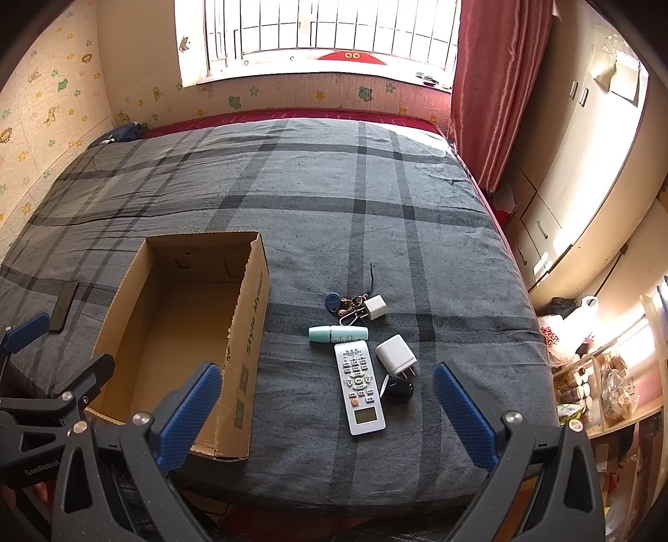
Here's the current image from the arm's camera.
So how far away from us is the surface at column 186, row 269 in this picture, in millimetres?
413 millimetres
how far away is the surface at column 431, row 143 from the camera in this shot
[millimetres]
785 millimetres
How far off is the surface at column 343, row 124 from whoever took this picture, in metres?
0.831 metres
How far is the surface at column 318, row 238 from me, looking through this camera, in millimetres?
509 millimetres
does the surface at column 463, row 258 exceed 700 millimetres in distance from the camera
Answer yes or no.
No
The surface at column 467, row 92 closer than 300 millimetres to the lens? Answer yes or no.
No
